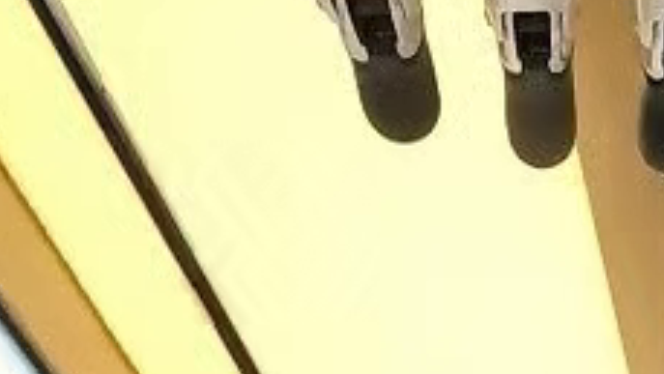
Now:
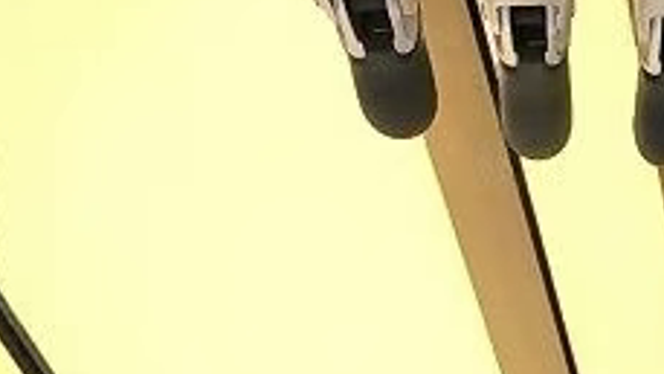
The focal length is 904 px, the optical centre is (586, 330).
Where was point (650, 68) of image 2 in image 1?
on the gripper
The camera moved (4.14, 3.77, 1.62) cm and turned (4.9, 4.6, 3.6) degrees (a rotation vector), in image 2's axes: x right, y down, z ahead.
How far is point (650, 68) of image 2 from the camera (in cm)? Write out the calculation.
In image 1: it moves with the camera, so can't triangulate
Estimated depth ≈ 16.5 cm
